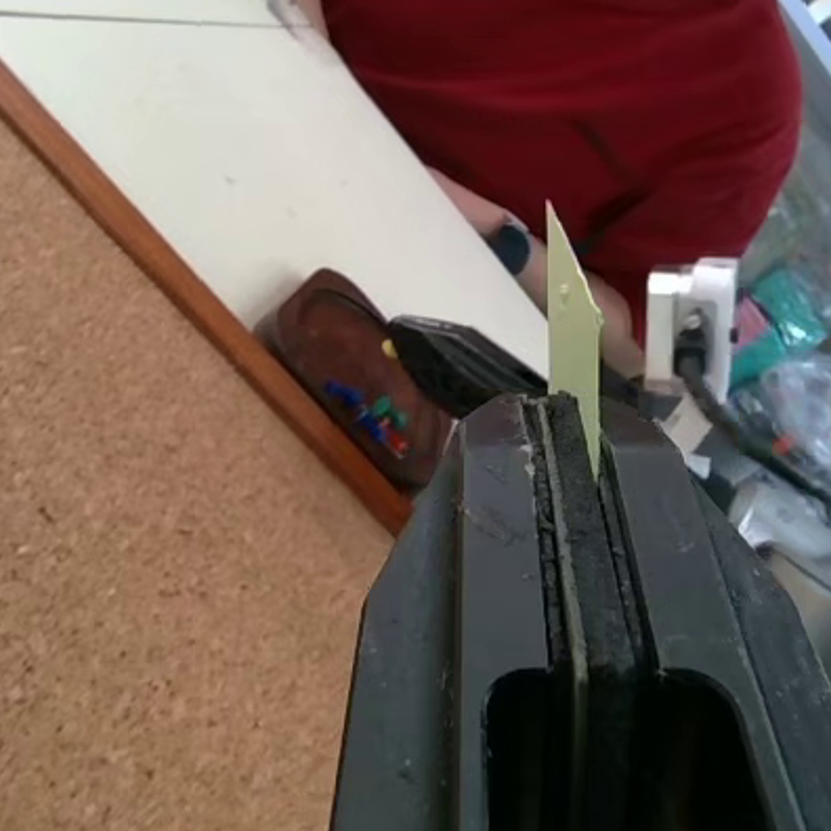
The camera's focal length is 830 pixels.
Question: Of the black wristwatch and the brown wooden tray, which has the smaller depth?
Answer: The brown wooden tray

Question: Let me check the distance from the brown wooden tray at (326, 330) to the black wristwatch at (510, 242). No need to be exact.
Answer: 41 centimeters

